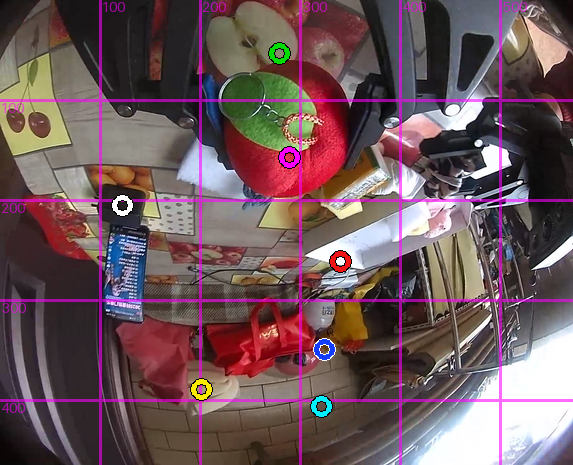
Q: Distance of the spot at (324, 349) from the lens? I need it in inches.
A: approx. 42.4 inches
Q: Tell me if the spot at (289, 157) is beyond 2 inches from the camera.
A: yes
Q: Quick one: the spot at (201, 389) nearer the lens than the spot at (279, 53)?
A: no
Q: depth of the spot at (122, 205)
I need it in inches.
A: approx. 8.7 inches
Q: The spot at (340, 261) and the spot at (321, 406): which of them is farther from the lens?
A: the spot at (321, 406)
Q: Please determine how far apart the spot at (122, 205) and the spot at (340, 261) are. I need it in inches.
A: approx. 17.1 inches
